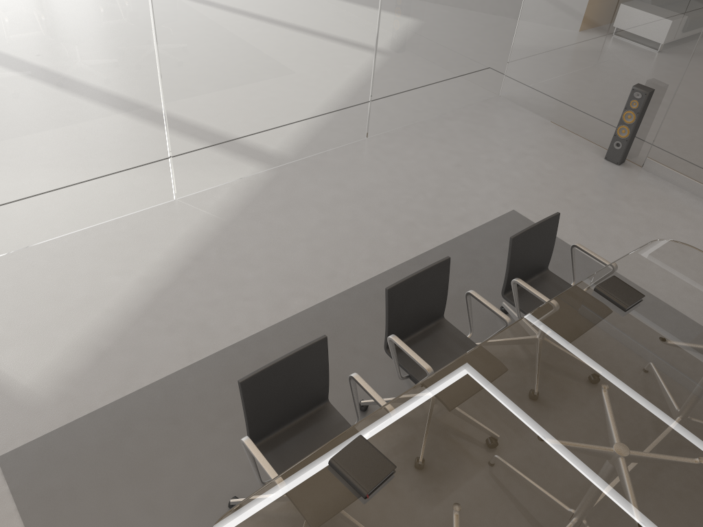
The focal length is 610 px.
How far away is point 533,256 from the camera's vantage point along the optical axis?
3.40 metres

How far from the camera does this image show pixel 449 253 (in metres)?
4.33

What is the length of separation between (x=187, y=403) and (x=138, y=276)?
1089 millimetres

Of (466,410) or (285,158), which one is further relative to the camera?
(285,158)

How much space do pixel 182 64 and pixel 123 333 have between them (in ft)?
5.93

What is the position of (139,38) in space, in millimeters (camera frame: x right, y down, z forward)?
(-1307, -1388, 3746)

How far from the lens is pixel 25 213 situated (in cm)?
390

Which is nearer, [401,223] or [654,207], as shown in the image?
[401,223]

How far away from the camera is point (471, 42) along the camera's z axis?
5.76 meters

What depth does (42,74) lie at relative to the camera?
351cm

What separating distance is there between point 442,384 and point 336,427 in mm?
511

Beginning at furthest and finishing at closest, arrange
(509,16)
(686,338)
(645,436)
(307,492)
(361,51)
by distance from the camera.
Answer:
(509,16), (361,51), (686,338), (645,436), (307,492)

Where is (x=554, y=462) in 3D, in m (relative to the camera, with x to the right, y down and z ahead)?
(0.75, 0.74, 2.25)

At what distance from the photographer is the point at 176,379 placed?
10.8ft

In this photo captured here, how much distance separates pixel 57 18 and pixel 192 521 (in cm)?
277

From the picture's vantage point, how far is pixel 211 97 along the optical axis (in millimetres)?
4296

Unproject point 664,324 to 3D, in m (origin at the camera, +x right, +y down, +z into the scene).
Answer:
(1.48, 0.29, 2.87)

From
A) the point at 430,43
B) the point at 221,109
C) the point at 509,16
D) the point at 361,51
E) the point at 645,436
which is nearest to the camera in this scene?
the point at 645,436

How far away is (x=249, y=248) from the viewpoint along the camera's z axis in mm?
4210

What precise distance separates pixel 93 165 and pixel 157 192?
535 mm

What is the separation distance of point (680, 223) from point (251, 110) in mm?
3498

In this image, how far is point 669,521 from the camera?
2.10 metres

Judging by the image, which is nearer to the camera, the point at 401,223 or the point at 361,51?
the point at 401,223
